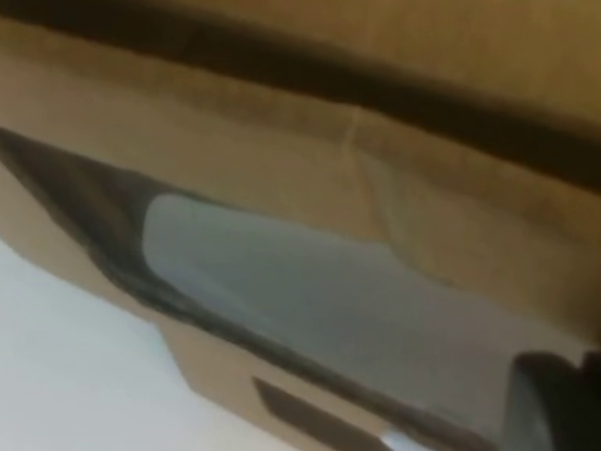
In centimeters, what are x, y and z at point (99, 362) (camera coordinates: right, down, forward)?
(-9.3, 6.4, 43.3)

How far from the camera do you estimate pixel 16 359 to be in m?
0.445

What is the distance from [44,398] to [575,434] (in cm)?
37.3

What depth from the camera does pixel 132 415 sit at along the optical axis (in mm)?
417

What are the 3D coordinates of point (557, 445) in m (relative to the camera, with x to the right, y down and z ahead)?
(0.025, 0.021, 0.094)

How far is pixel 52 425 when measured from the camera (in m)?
0.424

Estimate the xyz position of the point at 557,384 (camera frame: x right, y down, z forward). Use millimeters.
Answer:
(28, 17, 105)

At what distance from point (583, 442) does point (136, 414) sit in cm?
34.5

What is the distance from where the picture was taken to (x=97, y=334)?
1.447ft

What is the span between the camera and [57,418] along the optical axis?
0.425m

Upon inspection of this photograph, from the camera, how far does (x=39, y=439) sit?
422mm

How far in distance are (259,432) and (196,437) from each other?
2.8 centimetres

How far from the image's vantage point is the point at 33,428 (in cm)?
42.5

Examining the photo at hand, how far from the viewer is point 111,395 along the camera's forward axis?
1.390ft

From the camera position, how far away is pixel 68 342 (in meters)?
0.443

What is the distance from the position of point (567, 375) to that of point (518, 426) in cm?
1.2
